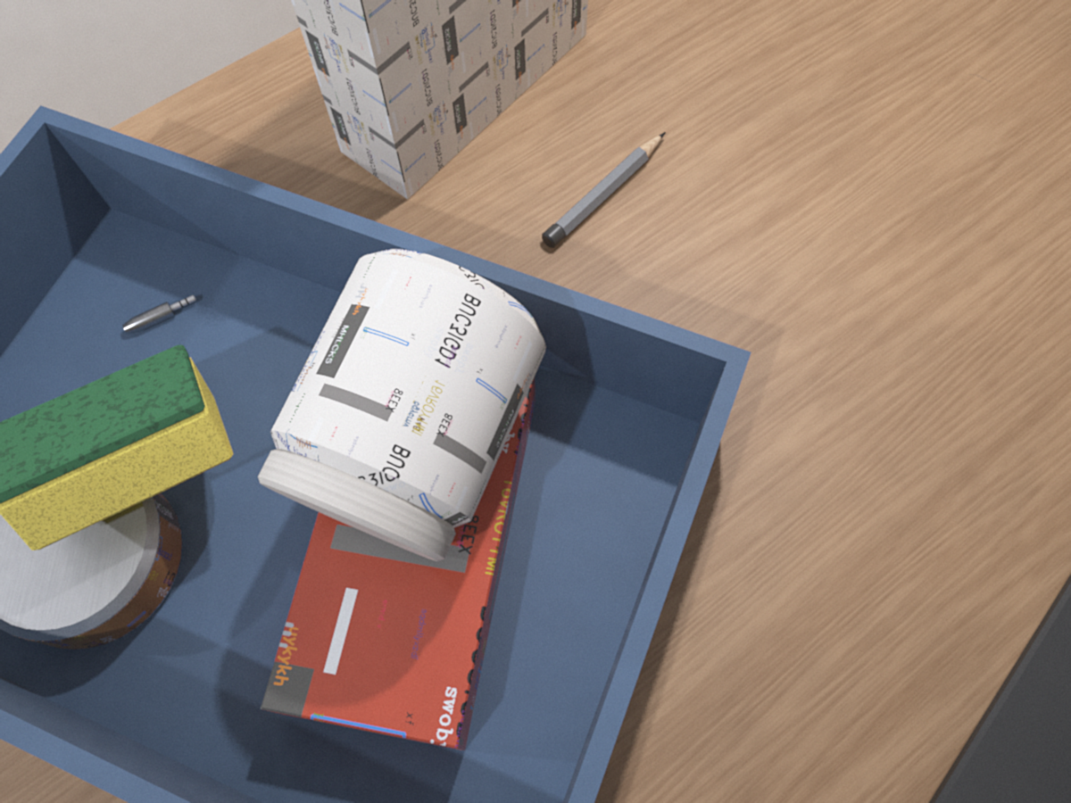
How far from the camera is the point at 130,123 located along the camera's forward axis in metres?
0.532

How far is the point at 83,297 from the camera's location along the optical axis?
47.8 centimetres

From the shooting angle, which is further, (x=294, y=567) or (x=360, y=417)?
(x=294, y=567)

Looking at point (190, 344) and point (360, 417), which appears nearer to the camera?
point (360, 417)

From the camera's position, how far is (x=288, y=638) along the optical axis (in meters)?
0.365

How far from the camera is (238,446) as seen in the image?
1.447 ft

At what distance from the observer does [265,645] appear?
401 mm

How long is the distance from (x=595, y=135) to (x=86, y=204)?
0.298 metres

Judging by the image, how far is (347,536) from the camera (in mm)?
383

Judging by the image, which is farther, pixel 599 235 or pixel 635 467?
pixel 599 235

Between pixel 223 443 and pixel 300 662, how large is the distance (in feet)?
0.325

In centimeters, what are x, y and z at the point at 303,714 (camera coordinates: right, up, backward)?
(-9.6, -12.9, -35.3)

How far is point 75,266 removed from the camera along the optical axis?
487 millimetres

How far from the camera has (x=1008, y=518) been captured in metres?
0.424

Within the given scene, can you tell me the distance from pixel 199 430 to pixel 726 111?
36.5 centimetres

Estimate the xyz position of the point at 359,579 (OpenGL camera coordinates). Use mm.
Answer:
(-77, -78, -375)

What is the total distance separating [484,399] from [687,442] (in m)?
0.150
